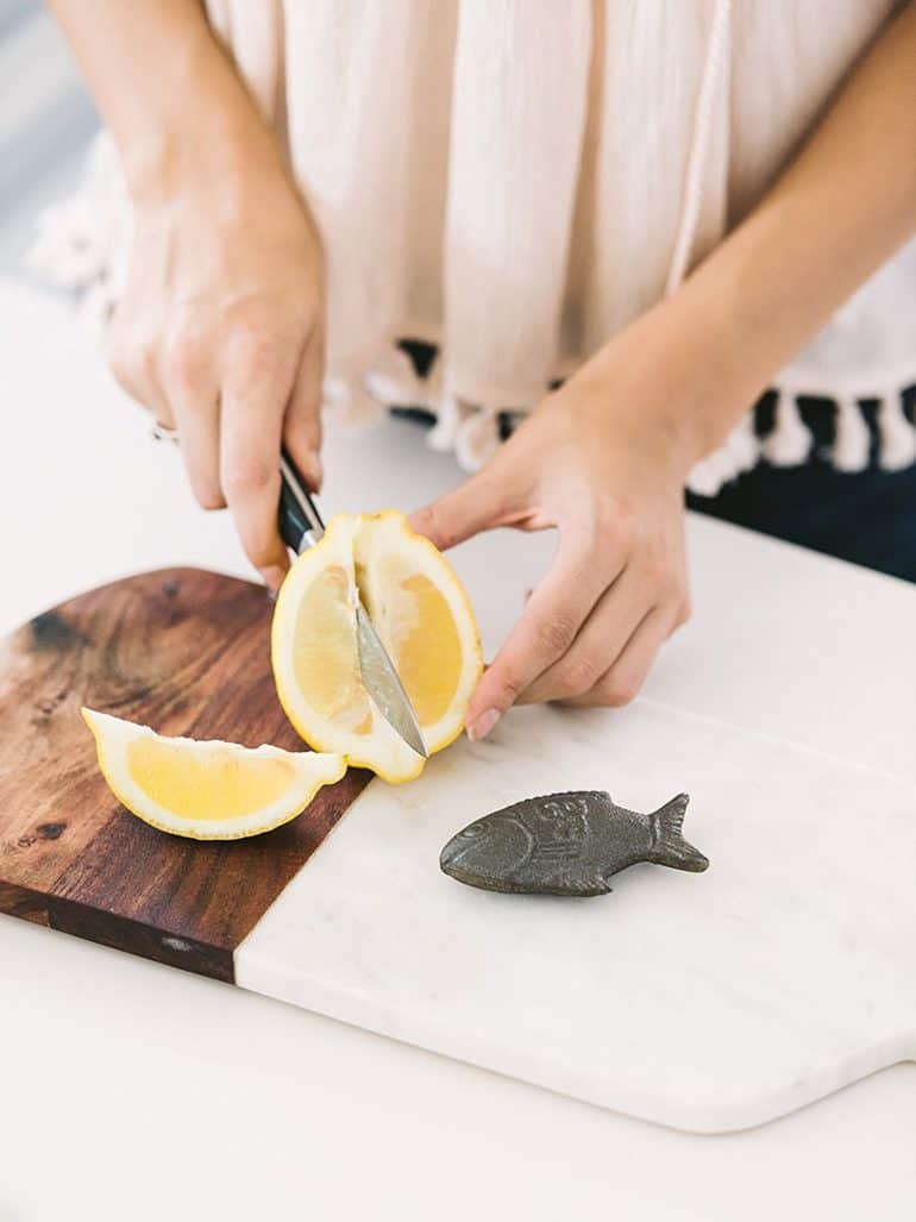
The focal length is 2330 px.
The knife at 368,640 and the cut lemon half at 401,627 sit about 2.1cm from each other.
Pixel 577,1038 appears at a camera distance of 63.7cm.
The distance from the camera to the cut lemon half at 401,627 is 72.1cm.
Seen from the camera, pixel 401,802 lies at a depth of 70.1cm.
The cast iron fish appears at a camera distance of 67.3cm.
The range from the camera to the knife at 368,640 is 70.2cm.
